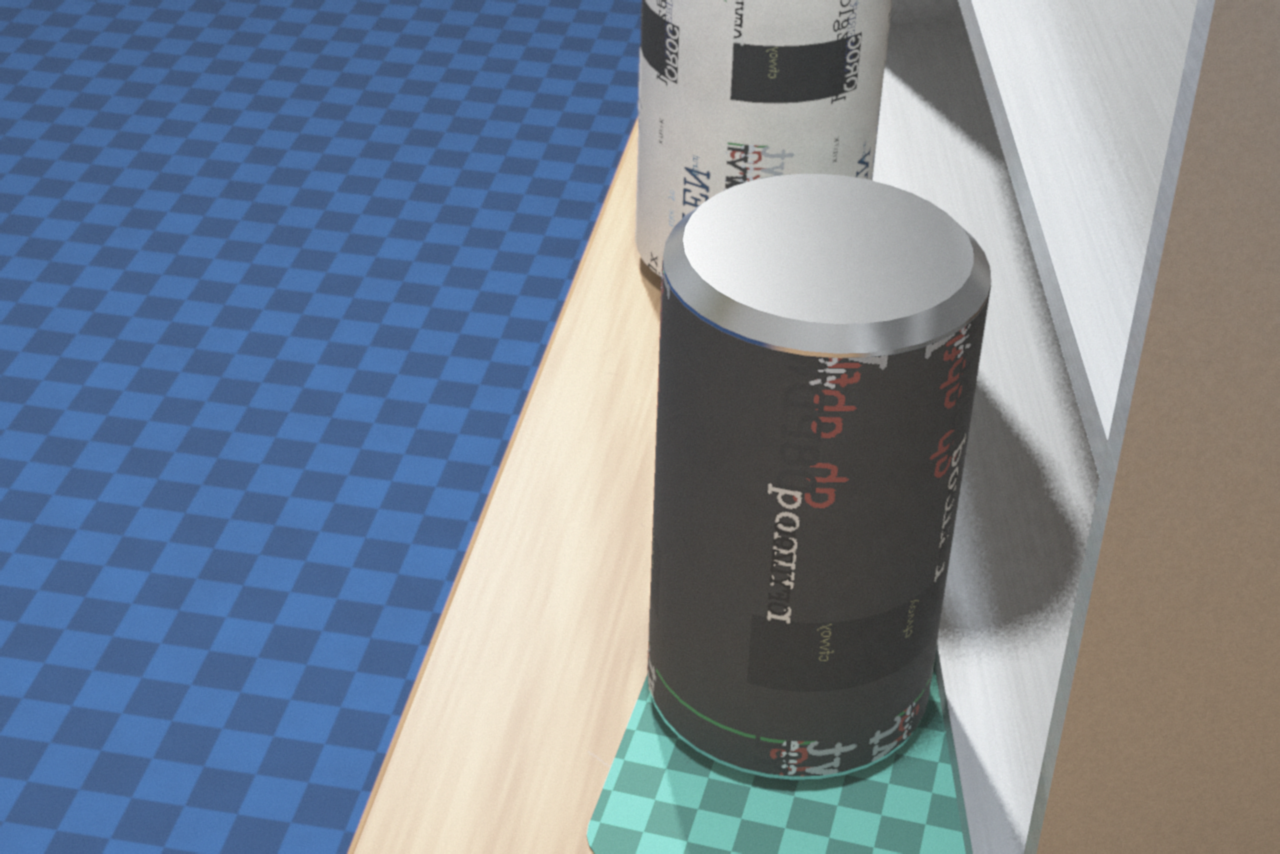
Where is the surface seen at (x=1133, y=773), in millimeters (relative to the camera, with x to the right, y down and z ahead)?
(85, 60, 345)

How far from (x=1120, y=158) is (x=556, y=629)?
18.1cm

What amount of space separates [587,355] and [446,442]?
4.456ft

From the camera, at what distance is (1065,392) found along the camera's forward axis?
0.561m

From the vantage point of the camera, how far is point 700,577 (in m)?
0.420

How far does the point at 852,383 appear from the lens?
37.9 centimetres

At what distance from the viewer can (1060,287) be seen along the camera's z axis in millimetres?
351

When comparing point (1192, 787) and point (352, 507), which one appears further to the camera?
point (352, 507)

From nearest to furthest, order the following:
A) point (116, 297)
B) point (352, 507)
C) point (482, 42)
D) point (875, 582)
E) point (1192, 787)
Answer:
point (1192, 787), point (875, 582), point (352, 507), point (116, 297), point (482, 42)

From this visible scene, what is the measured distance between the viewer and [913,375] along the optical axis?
1.253ft

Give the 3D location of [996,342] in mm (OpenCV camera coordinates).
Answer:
(104, -25, 581)

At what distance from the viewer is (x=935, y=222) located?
1.336ft

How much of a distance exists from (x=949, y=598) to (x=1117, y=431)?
187 mm

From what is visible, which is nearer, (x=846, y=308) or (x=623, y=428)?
(x=846, y=308)

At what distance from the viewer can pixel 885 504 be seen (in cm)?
39.9

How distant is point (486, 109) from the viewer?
2.493 m

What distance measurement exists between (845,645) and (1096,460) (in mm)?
110
